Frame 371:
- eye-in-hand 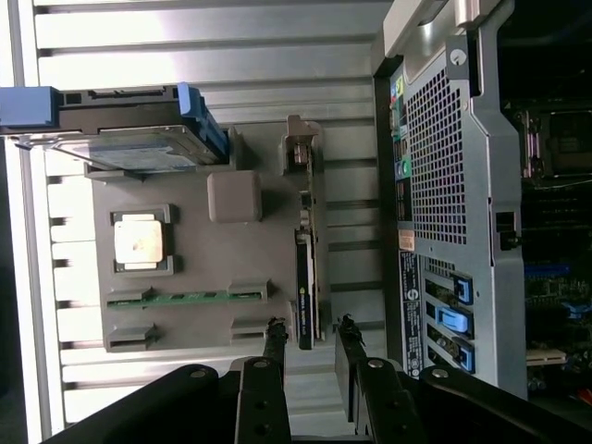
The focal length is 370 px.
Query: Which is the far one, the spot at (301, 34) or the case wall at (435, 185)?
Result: The spot at (301, 34)
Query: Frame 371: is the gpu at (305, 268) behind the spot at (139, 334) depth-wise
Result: No
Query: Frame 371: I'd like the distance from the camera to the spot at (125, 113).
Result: About 19.2 centimeters
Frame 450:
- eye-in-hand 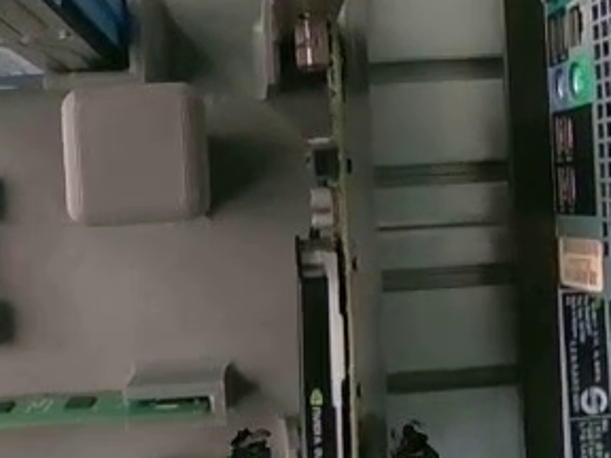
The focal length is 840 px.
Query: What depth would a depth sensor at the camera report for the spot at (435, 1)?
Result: About 32.0 centimeters
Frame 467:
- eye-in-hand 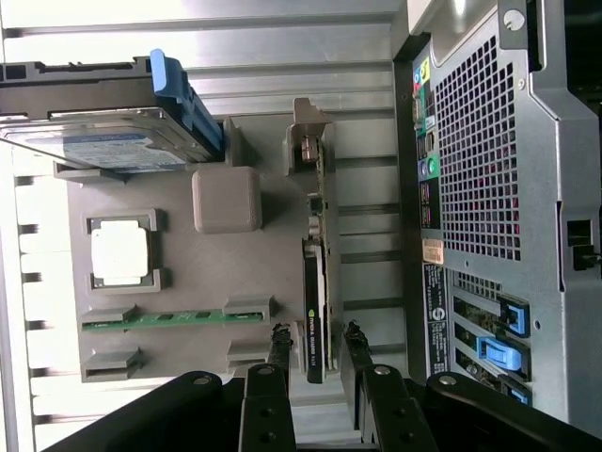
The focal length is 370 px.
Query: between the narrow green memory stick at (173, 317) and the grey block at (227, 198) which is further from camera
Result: The narrow green memory stick
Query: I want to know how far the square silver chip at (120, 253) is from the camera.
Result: About 28.3 centimeters
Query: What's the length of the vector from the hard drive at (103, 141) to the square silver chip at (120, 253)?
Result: About 11.6 centimeters
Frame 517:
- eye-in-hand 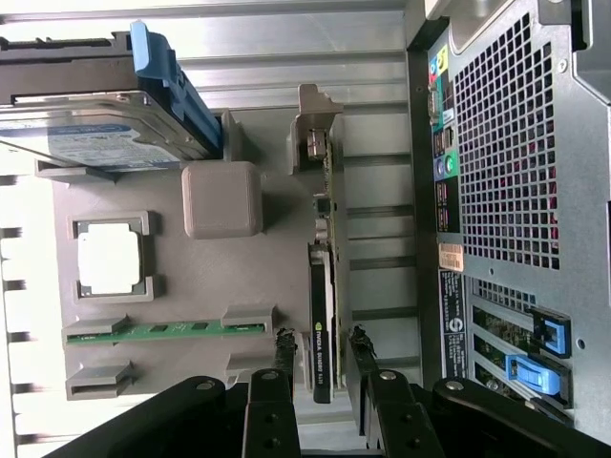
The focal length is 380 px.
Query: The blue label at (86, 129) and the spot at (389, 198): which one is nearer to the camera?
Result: The blue label at (86, 129)
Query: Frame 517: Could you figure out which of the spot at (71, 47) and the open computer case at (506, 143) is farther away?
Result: The open computer case at (506, 143)
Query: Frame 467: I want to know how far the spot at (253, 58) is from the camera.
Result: About 30.5 centimeters
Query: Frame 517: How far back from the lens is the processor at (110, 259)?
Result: About 26.3 centimeters
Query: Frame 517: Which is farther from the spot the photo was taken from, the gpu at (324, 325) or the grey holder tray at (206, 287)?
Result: The grey holder tray
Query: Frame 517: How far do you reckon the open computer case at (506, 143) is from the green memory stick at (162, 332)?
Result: About 24.1 centimeters
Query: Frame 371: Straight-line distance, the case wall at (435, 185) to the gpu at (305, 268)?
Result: About 10.9 centimeters
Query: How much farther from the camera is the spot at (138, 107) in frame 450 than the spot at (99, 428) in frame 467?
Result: 9.5 centimeters
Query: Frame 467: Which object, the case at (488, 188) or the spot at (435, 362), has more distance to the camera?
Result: The spot at (435, 362)
